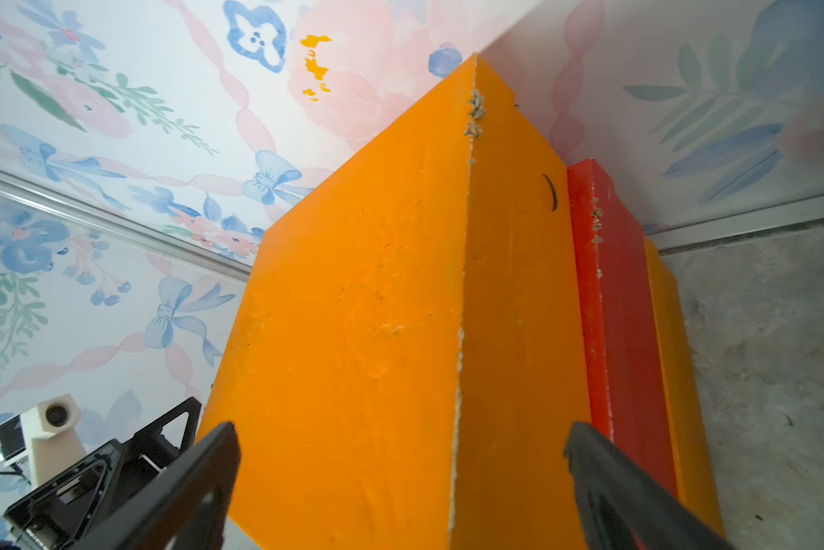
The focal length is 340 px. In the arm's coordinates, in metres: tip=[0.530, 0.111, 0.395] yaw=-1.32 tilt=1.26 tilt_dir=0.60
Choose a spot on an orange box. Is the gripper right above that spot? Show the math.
Orange box: at (400, 391)
Where the gripper would land: (716, 500)
Error right in the picture ≈ -0.035 m
Error up in the picture ≈ 0.025 m
Picture right, in the arm's axes = (cos(yaw), sin(yaw)) = (cos(-1.32), sin(-1.32)) = (0.248, -0.969)
Picture up, in the arm's axes = (-sin(yaw), cos(yaw)) = (0.969, 0.248)
Move = error right × picture right + error up × picture up = -0.035 × (0.248, -0.969) + 0.025 × (0.969, 0.248) = (0.016, 0.040) m
Target = tip + move = (0.530, 0.111) + (0.016, 0.040) = (0.546, 0.151) m
Length of the move = √(0.016² + 0.040²) = 0.043 m
Lined up (within 0.02 m)? 0.043 ≥ 0.02, so no
